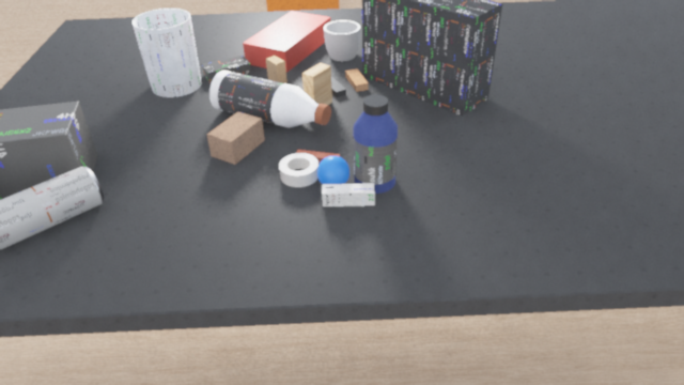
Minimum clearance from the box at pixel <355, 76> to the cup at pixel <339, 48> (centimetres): 5.8
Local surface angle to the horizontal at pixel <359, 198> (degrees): 88
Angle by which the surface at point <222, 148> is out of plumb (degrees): 0
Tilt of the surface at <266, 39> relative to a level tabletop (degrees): 0
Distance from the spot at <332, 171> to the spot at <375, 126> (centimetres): 8.3
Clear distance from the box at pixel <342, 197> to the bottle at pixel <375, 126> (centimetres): 0.6
